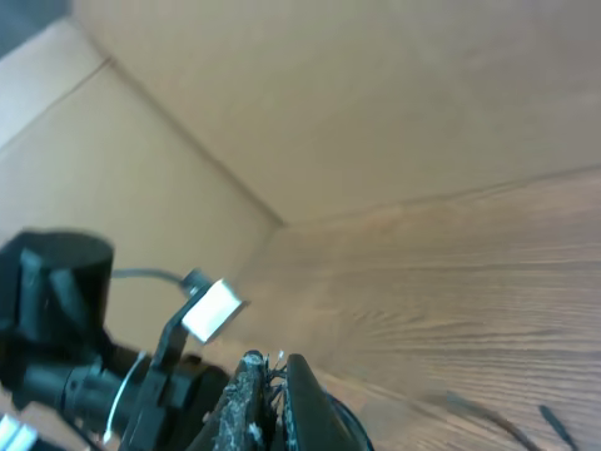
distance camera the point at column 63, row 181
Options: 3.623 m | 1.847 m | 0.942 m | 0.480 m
0.942 m
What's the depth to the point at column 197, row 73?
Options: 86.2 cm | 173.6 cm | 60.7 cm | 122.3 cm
86.2 cm
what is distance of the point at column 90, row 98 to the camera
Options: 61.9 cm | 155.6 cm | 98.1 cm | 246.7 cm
98.1 cm
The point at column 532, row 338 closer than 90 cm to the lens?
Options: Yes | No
Yes
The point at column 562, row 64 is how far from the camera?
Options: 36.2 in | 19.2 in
19.2 in
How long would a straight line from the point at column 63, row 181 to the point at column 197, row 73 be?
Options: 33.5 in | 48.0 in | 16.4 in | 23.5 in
16.4 in
